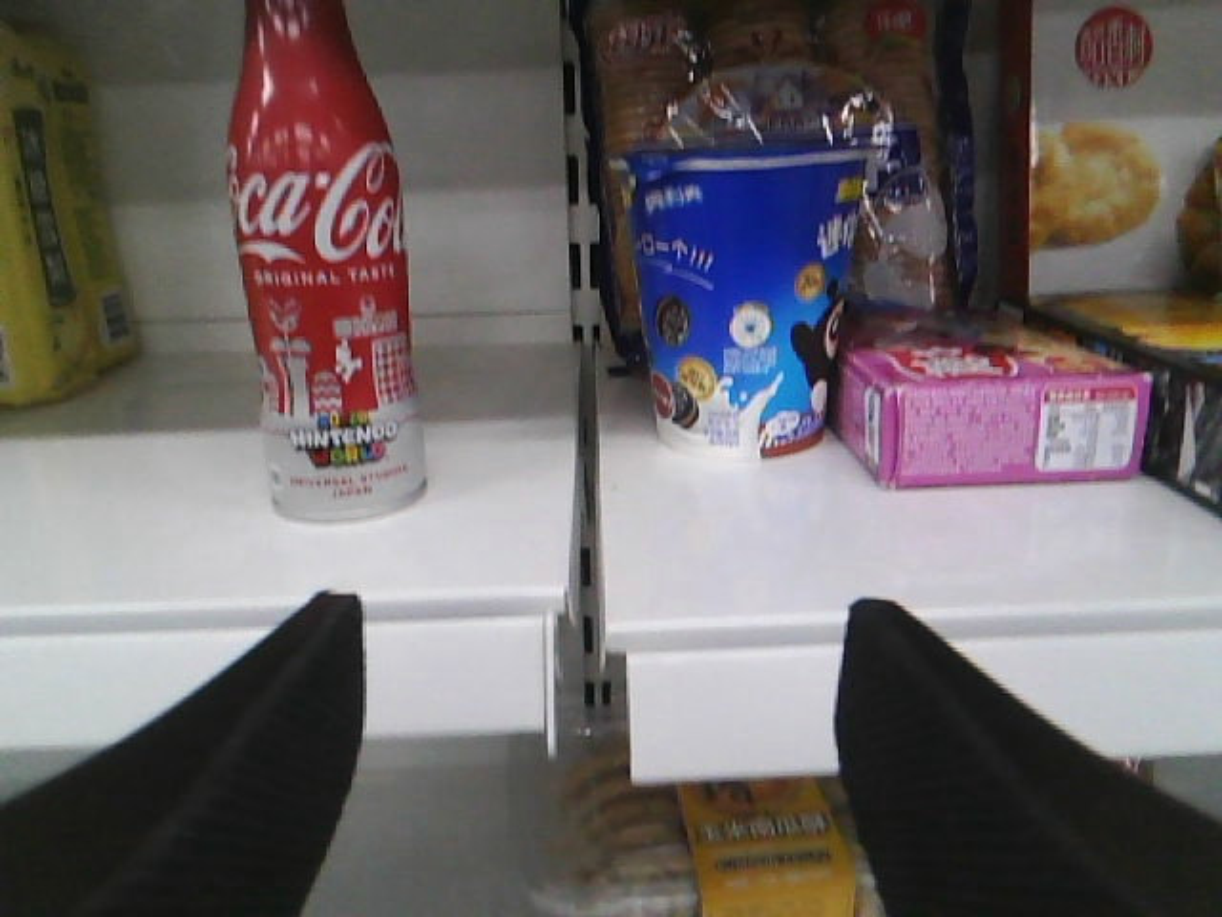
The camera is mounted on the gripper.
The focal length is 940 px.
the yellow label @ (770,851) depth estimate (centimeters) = 44.8
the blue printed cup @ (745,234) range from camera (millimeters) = 323
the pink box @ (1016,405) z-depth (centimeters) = 30.9
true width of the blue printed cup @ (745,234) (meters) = 0.074
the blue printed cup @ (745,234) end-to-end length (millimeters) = 111
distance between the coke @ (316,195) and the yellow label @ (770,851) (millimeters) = 356
